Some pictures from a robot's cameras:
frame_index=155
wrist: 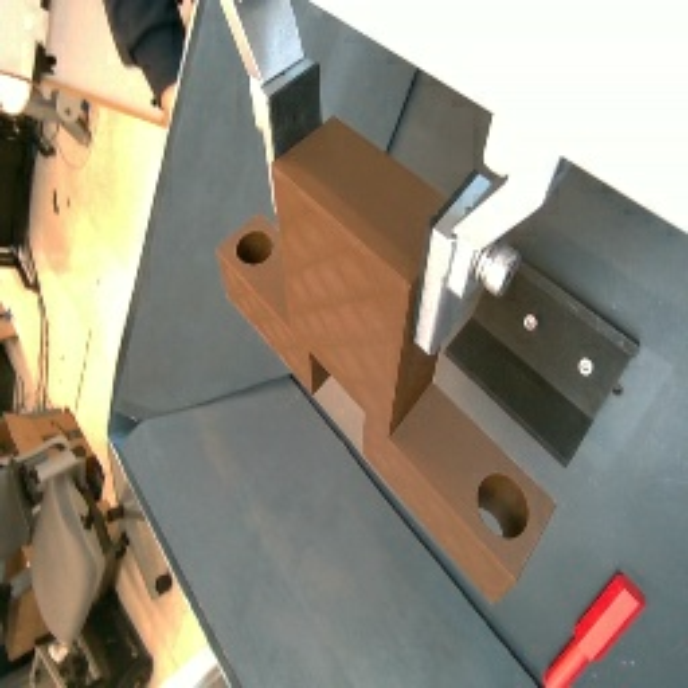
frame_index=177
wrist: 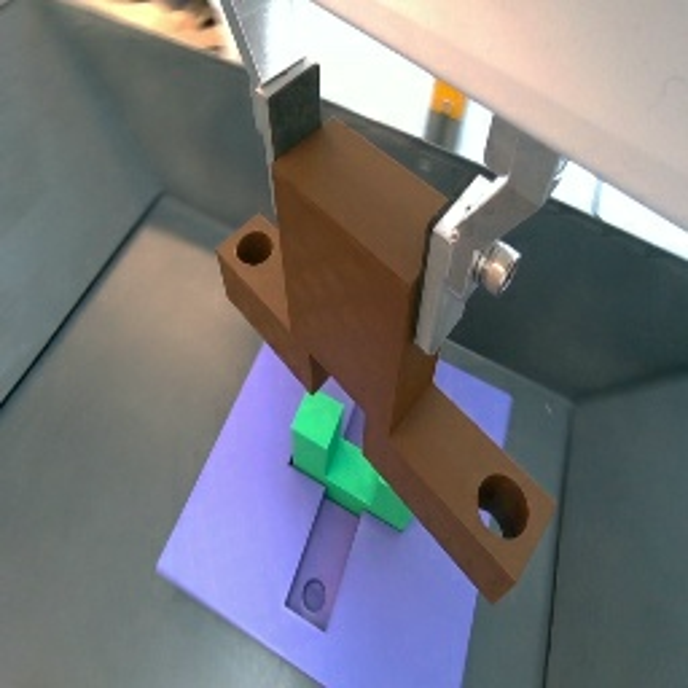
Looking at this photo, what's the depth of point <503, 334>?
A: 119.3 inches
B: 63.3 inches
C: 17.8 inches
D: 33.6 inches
C

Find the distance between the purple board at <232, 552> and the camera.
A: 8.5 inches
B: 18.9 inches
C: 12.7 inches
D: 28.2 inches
C

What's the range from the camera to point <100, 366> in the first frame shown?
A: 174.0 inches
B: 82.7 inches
B

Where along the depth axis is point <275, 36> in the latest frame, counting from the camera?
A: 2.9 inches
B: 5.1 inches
B

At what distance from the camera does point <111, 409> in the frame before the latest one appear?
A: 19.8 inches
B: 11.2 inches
A

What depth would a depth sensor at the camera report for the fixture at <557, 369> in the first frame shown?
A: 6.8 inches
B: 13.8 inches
B

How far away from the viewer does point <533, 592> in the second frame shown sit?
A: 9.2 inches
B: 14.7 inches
B

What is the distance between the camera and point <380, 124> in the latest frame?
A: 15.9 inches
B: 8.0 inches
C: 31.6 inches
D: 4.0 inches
A

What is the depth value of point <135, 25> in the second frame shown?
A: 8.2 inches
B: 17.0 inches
B

